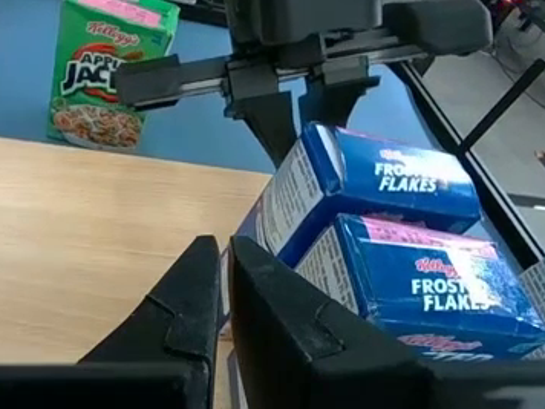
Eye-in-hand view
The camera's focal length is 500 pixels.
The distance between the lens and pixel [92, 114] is 35.3 cm.
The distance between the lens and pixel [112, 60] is 32.5 cm.
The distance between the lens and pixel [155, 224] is 30.1 cm.
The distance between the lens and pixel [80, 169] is 30.5 cm.
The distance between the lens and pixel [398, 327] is 16.4 cm.
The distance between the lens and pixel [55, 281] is 24.9 cm.
